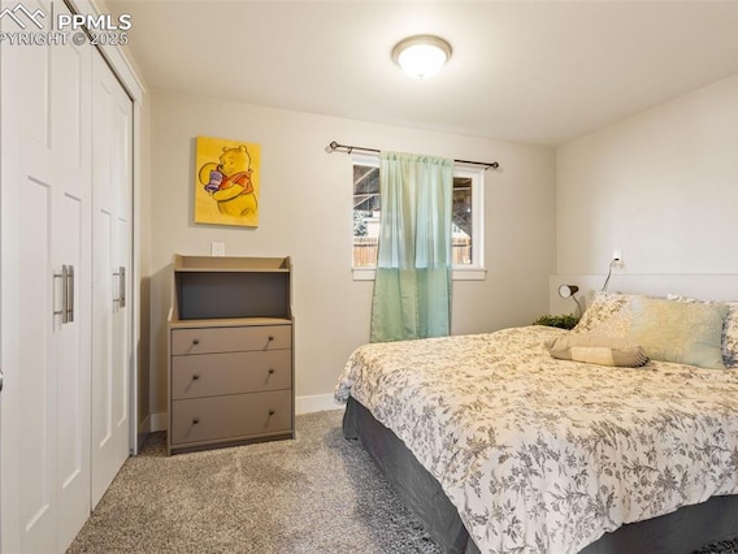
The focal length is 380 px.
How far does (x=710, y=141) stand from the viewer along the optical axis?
2.43 metres

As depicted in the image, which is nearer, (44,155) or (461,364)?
(44,155)

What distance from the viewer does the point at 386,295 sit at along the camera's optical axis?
10.5 ft

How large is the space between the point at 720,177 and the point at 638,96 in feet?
2.56

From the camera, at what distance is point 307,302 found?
3.04m

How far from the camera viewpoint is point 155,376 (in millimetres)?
2699

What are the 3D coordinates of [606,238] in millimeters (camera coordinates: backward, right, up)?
(-3193, 2064, 331)

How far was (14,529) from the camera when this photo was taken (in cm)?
111

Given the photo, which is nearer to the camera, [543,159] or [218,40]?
[218,40]

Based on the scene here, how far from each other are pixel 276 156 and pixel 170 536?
7.94 ft

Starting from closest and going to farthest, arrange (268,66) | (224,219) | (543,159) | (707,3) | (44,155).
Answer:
(44,155)
(707,3)
(268,66)
(224,219)
(543,159)

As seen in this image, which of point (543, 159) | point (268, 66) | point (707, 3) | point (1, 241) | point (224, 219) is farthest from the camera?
point (543, 159)

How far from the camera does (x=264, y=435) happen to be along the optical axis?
2443mm

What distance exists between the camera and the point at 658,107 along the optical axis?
9.01 ft

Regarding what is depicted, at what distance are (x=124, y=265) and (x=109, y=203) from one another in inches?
15.3

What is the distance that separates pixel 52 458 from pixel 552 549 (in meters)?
1.65

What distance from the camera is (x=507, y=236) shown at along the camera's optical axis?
3.63 meters

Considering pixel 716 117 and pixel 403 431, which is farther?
pixel 716 117

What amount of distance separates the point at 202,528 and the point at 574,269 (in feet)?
11.4

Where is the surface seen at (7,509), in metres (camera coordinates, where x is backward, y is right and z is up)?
(-1.06, -0.97, -0.63)

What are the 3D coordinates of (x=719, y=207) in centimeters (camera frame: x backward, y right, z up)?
(-239, 231, 46)

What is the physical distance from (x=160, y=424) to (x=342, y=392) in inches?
52.5

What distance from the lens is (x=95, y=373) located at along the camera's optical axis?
5.74 feet
